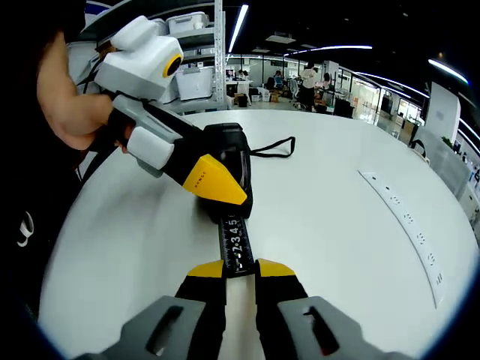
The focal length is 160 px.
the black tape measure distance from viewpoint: 5 inches
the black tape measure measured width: 1 inch
